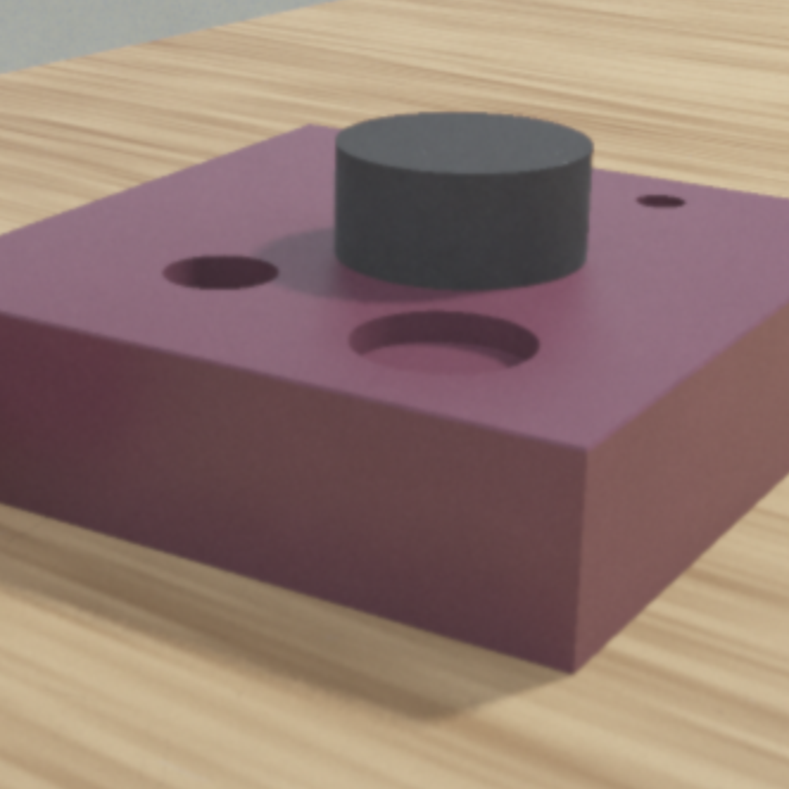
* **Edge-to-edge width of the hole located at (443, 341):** 3 centimetres
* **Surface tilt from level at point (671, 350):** 0°
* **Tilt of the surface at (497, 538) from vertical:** 0°
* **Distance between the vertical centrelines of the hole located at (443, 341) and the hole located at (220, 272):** 5 centimetres
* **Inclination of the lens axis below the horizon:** 21°
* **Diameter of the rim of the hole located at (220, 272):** 2 centimetres
